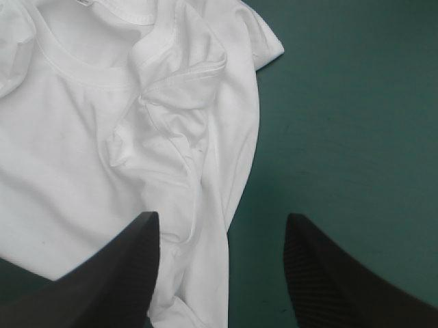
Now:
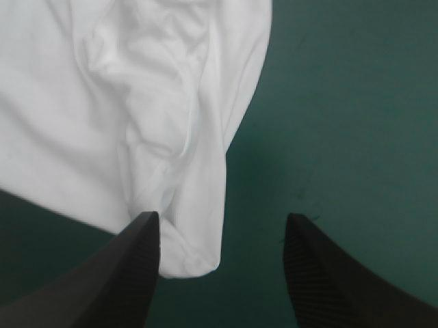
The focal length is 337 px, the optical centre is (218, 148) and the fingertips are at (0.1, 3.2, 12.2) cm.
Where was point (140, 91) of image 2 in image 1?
[153, 185]
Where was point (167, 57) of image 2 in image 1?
[174, 152]
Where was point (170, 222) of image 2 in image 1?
[181, 300]
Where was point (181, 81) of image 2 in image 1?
[186, 173]
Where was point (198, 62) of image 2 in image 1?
[200, 155]
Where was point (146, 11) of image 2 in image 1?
[156, 116]
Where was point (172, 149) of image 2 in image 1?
[180, 236]
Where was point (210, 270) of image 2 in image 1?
out of view
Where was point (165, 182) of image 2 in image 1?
[175, 265]
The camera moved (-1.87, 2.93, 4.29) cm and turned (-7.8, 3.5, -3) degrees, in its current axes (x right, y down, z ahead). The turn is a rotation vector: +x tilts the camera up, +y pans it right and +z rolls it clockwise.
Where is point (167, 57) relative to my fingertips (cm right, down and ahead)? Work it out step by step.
Same point in image 1: (174, 152)
Lens distortion: small
With the camera's turn undone = (174, 152) rotated by (7.8, -3.5, 3) degrees = (153, 103)
Parallax in y = 103 - 57 = 46 px
Pixels from centre = 103 - 148 = -45 px
Depth = (focal length * move down - pixels from centre * move ahead) / parallax = (337 * 2.93 - (-45) * 4.29) / 46 = (987.41 - (-193.05)) / 46 = 1180.46 / 46 = 25.7 cm
Right of the camera = (x - centre x) * depth / focal length = (167 - 218) * 25.7 / 337 = -3.9 cm
Down from the camera = (y - centre y) * depth / focal length = (57 - 148) * 25.7 / 337 = -6.9 cm
Offset = (right, down, depth) - fingertips = (-3.9, -6.9, 25.7) - (0.1, 3.2, 12.2) = (-4.0, -10.1, 13.5) cm
Would closing now pinch that exact spot? no
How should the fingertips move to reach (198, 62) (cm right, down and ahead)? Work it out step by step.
Same point in image 1: (200, 155)
Lens distortion: small
With the camera's turn undone = (200, 155) rotated by (7.8, -3.5, 3) degrees = (180, 107)
Parallax in y = 107 - 62 = 45 px
Pixels from centre = 107 - 148 = -41 px
Depth = (focal length * move down - pixels from centre * move ahead) / parallax = (337 * 2.93 - (-41) * 4.29) / 45 = (987.41 - (-175.89)) / 45 = 1163.3 / 45 = 25.9 cm
Right of the camera = (x - centre x) * depth / focal length = (198 - 218) * 25.9 / 337 = -1.5 cm
Down from the camera = (y - centre y) * depth / focal length = (62 - 148) * 25.9 / 337 = -6.6 cm
Offset = (right, down, depth) - fingertips = (-1.5, -6.6, 25.9) - (0.1, 3.2, 12.2) = (-1.6, -9.8, 13.7) cm
Would closing now pinch that exact spot? no
